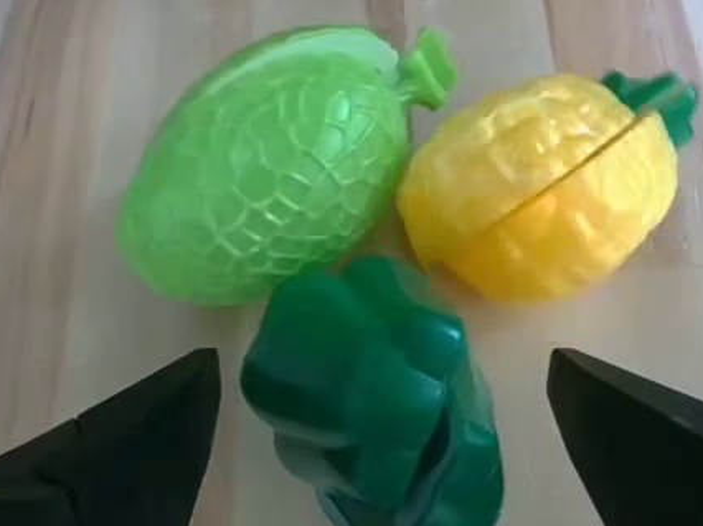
### Quick sanity check: is the dark green plastic toy pepper at (363, 386) closer than 6.4 cm to the end effector tips? Yes or no?
yes

